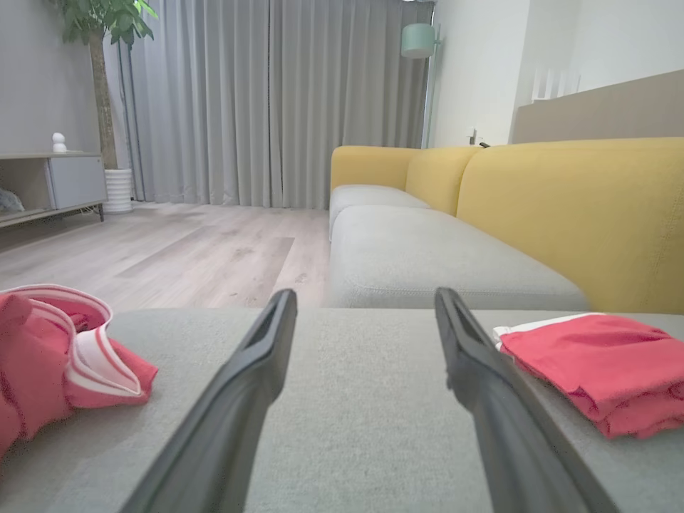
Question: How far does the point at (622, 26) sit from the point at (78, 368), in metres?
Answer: 2.115 m

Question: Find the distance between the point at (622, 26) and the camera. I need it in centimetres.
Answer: 141.1 cm

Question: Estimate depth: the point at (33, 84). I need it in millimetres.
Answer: 2450 mm

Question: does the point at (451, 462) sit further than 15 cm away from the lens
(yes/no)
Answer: yes

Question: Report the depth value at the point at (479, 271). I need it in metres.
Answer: 0.766 m

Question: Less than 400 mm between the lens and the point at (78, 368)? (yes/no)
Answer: yes

